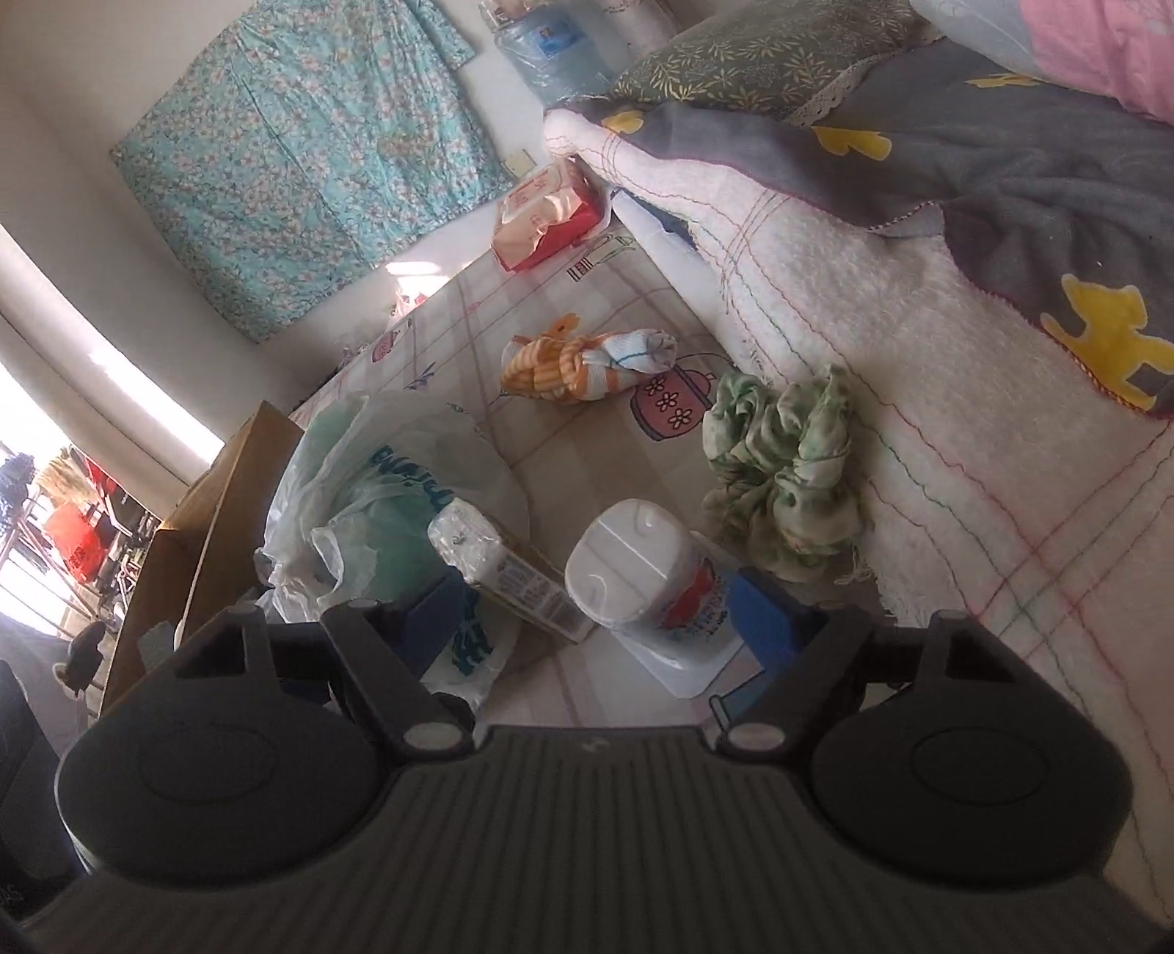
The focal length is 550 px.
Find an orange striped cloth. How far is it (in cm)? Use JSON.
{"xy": [552, 369], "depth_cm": 35.2}
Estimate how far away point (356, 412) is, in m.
0.349
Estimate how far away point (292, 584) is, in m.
0.267
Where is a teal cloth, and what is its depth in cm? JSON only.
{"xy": [784, 501], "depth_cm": 18.9}
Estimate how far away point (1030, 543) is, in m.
0.119
